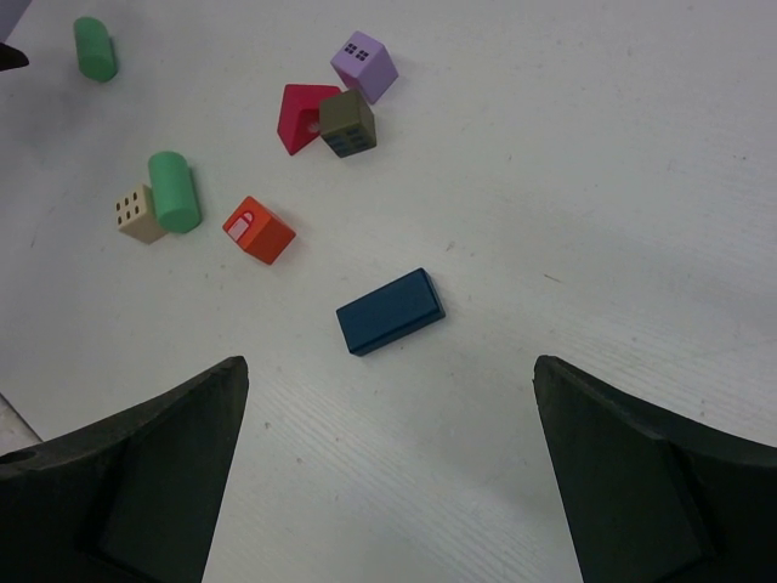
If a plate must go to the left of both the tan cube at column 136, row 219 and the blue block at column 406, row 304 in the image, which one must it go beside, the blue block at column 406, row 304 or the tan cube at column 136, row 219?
the tan cube

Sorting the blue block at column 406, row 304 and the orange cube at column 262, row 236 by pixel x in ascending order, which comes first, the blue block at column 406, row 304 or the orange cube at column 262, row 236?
the orange cube

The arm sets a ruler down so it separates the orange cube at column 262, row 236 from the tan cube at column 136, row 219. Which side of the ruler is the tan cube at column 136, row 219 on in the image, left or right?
left

